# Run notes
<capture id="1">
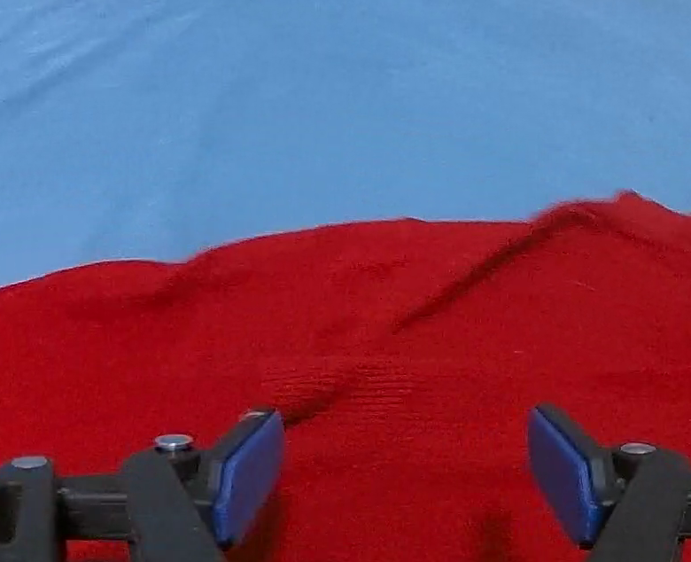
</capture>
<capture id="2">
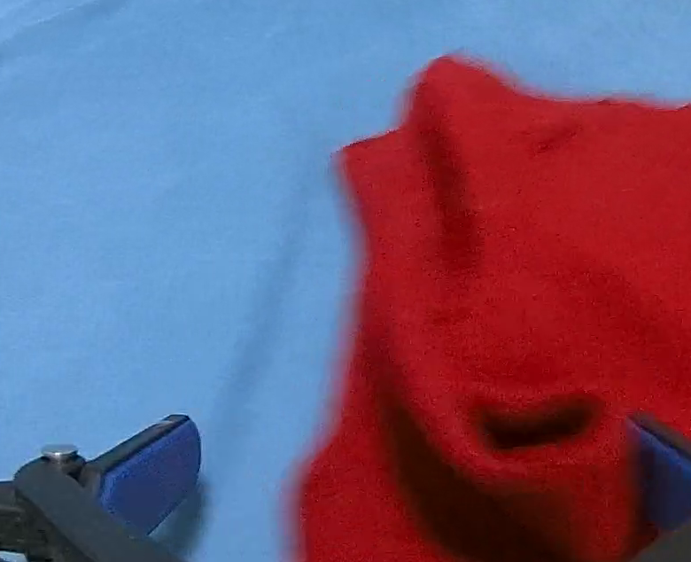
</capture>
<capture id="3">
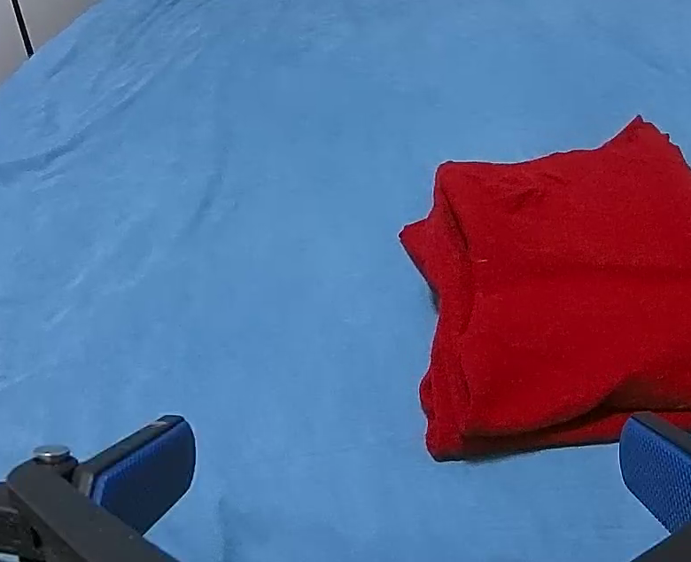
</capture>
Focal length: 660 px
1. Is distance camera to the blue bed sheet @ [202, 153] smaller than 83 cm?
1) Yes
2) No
1)
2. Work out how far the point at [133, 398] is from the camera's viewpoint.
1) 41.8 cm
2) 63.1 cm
1)
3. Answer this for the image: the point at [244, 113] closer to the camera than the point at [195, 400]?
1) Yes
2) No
2)
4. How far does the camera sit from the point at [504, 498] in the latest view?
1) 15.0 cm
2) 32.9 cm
2)
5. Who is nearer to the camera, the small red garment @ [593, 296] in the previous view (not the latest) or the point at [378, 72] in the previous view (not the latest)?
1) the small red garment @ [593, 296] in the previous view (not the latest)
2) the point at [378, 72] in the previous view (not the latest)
1)
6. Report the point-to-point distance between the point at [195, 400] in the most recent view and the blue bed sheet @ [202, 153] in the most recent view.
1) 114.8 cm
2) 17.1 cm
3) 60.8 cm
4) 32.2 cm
4)
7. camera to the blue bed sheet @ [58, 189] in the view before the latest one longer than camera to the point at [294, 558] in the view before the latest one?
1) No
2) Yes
2)
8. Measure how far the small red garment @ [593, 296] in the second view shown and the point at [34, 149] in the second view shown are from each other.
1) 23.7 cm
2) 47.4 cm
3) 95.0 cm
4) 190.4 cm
1)
